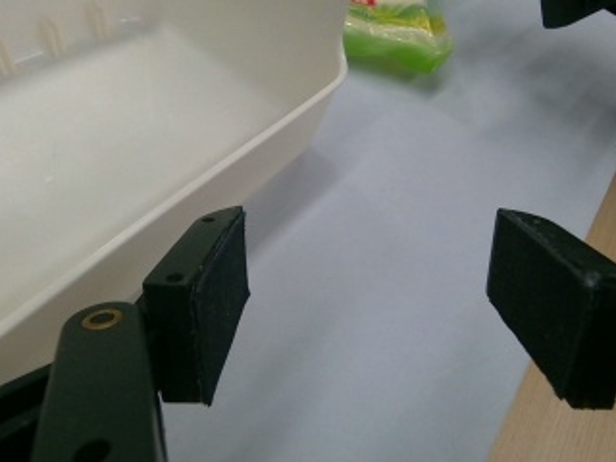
How far from the bag @ [397, 33] is the white divided tray @ [64, 164]?
0.212 m

Camera-wise, the white divided tray @ [64, 164] or the bag @ [397, 33], which is closer?
The white divided tray

Which of the point at [455, 176] and the point at [484, 333] is at the front, depth-wise?
The point at [484, 333]

At what distance from the camera does the point at [66, 210] appear?
0.174 m

